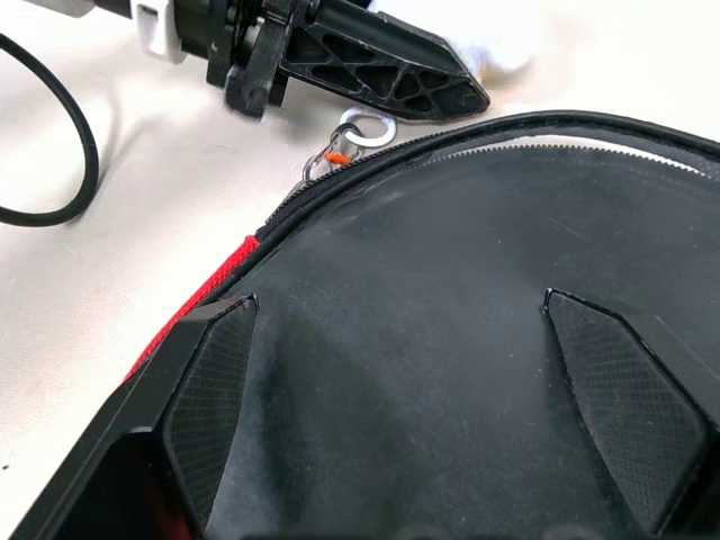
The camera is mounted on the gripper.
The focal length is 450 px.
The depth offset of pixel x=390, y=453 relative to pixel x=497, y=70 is -2.9 in.
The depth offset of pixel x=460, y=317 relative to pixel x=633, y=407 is 1.4 in.
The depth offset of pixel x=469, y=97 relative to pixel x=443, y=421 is 2.1 in.
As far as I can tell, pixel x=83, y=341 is 5.4 in from the camera.
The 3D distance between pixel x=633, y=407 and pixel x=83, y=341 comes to 5.7 in.
